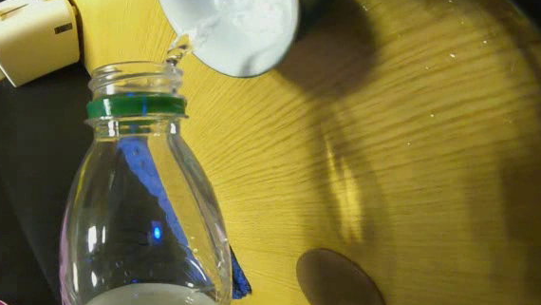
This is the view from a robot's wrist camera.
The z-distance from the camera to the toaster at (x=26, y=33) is 336 mm.
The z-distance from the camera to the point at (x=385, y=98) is 115 mm.
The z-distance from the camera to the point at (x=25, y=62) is 391 mm.
